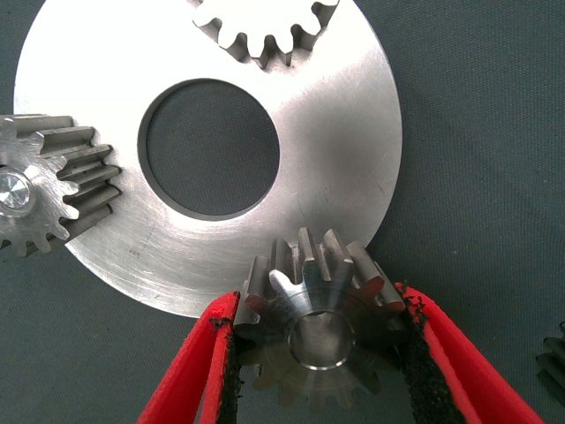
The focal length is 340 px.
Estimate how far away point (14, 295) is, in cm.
14.4
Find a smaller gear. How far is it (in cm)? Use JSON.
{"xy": [258, 28], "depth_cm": 8.7}
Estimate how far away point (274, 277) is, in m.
0.08
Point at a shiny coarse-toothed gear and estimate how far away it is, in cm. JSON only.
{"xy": [56, 190], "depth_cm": 9.9}
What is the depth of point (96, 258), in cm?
13.4
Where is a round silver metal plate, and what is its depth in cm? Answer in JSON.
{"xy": [99, 59], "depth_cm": 11.3}
